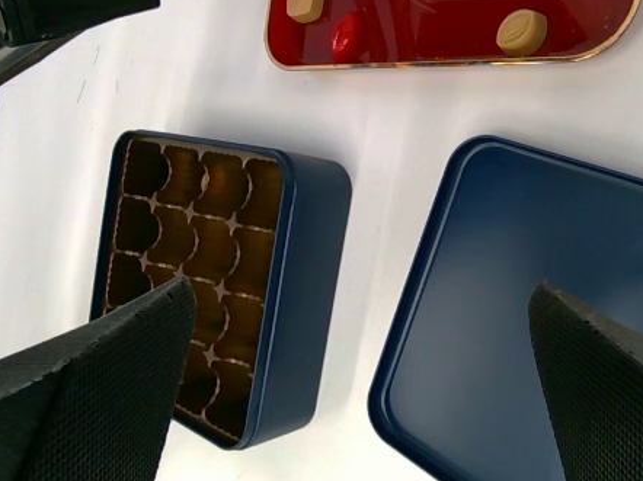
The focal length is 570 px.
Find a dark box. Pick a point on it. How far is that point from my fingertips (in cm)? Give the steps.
Where the fingertips would meet: pixel (359, 293), depth ≈ 14.9 cm
Dark box: pixel (303, 269), depth ≈ 34.0 cm
Forward = object depth - fingertip depth = 34.0 - 14.9 = 19.1 cm
Right of the fingertips ≈ -3.7 cm
Down from the fingertips ≈ 0.9 cm
Total distance = sqrt(forward^2 + right^2 + down^2) = sqrt(19.1^2 + (-3.7)^2 + 0.9^2) = 19.5 cm
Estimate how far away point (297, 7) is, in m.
0.38
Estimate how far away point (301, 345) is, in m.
0.35
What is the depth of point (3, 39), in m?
0.22
